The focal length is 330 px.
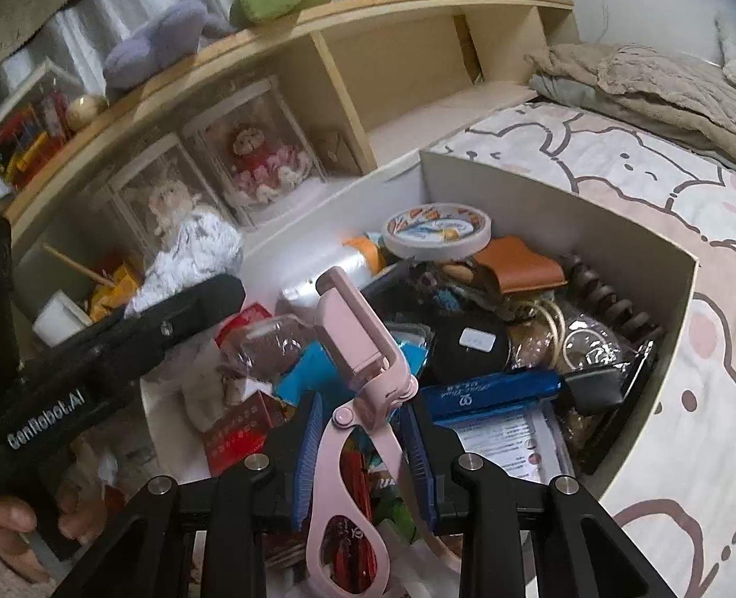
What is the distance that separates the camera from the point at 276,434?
89 mm

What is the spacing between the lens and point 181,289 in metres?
0.120

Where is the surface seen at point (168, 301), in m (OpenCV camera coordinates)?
(-0.076, 0.000, 0.108)

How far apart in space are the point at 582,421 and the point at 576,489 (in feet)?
0.290

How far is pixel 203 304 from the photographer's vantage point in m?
0.114

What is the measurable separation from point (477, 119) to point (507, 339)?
1.860ft

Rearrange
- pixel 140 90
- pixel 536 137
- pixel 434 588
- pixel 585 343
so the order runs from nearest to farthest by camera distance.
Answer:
pixel 434 588, pixel 585 343, pixel 140 90, pixel 536 137

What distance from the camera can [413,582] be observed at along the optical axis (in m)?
0.091

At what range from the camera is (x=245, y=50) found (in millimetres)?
290

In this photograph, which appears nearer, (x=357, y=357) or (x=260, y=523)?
(x=260, y=523)

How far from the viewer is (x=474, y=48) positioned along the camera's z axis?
2.516 ft

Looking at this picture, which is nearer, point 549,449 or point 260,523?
point 260,523

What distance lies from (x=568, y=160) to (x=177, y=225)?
61.5cm

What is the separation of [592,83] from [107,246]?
3.494 ft

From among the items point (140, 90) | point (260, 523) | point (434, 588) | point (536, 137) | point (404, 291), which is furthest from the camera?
point (536, 137)

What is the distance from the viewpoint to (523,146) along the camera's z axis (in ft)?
1.563

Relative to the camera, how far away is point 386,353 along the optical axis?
0.101 meters

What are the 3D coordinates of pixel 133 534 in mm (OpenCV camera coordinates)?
(-52, 51, 44)

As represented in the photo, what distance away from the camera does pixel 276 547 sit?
12.2 centimetres

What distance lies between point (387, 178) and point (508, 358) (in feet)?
0.644

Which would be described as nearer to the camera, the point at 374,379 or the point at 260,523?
the point at 260,523

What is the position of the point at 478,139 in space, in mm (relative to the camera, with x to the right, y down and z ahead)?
(196, -284, 507)

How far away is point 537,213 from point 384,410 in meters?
0.209
